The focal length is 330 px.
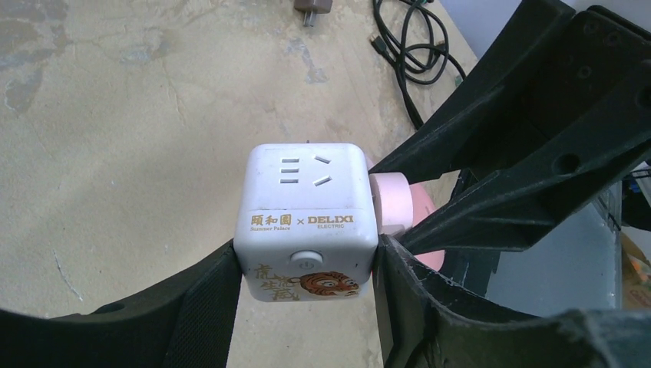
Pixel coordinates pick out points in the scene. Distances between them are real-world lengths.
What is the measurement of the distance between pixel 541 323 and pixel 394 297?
0.06 meters

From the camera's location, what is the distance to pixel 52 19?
22.8cm

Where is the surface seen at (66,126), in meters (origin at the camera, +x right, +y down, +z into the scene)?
(-0.178, -0.040, 0.219)

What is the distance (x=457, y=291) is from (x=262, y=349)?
0.22 m

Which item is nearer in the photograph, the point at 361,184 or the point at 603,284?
the point at 361,184

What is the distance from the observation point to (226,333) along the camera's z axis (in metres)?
0.11

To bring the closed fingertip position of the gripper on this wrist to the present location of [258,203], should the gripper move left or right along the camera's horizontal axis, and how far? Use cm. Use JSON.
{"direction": "left", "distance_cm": 2.1}

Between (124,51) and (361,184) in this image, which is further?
(124,51)

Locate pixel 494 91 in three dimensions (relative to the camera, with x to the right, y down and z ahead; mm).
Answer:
(78, -46, 157)

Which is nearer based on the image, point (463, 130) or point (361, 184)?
point (361, 184)

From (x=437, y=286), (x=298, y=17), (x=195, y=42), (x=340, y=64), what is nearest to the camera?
(x=437, y=286)

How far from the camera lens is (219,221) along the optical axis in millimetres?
266

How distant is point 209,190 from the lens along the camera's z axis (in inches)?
10.48

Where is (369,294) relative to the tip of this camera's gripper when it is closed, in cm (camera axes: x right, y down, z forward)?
(4.8, 8.7, 19.2)

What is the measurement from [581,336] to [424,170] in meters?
0.15

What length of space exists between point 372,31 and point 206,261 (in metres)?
0.42

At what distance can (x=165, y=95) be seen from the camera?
26.3 centimetres

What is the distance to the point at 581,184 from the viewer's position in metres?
0.14

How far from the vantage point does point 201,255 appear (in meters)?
0.25

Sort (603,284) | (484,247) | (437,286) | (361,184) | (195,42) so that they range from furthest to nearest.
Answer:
(603,284)
(195,42)
(484,247)
(361,184)
(437,286)

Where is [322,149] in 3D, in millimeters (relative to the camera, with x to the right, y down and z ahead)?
(-4, -17, 150)

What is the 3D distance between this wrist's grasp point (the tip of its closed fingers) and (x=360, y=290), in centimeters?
3.0

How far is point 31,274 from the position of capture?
194 mm

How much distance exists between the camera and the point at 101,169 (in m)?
0.23

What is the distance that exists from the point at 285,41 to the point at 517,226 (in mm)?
288

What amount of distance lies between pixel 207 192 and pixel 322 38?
0.23 m

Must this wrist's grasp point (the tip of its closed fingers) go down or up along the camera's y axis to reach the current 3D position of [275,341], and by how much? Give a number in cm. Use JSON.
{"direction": "down", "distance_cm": 10.4}
